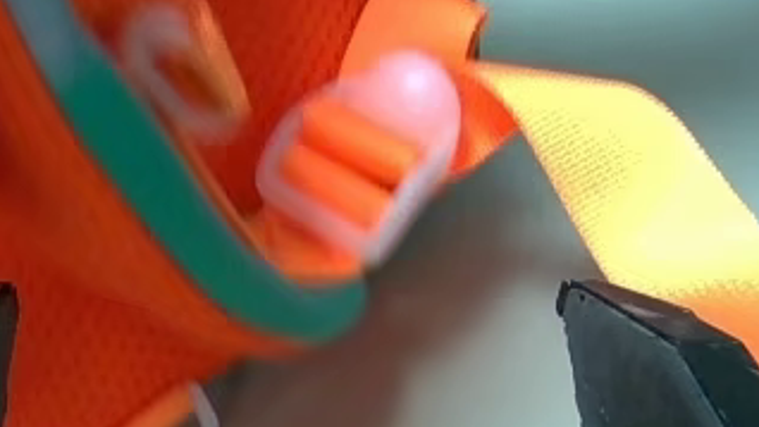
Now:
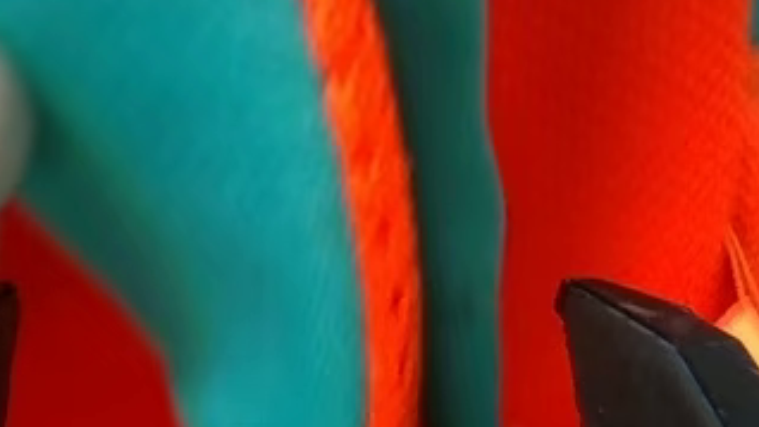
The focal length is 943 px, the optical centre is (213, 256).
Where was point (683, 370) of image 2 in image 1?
on the gripper
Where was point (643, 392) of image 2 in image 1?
on the gripper
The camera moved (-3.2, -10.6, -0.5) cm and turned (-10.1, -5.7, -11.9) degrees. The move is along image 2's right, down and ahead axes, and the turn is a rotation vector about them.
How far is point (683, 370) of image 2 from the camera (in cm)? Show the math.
Match in image 1: it moves with the camera, so can't triangulate
Estimated depth ≈ 9.4 cm
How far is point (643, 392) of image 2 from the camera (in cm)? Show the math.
Match in image 1: it moves with the camera, so can't triangulate
Estimated depth ≈ 10.1 cm
